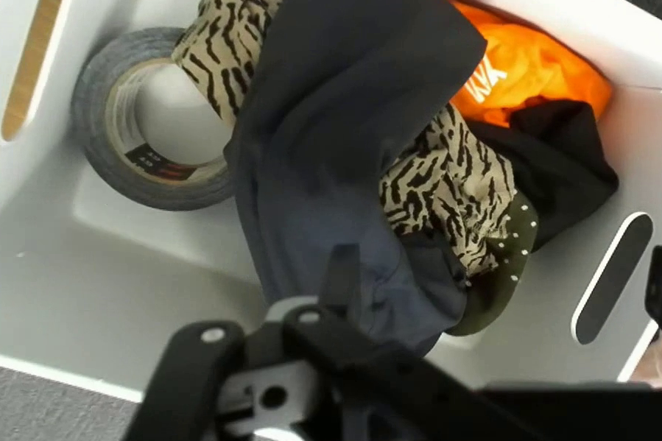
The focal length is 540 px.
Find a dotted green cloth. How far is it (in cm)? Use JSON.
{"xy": [501, 283], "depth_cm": 37.4}
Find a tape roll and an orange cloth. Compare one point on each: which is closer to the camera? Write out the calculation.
Tape roll: at (99, 120), depth ≈ 34.1 cm
Orange cloth: at (557, 73), depth ≈ 38.2 cm
Compare the depths: 34.1 < 38.2
Answer: tape roll
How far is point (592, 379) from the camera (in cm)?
34.6
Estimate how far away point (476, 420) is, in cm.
7.7
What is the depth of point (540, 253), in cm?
44.9
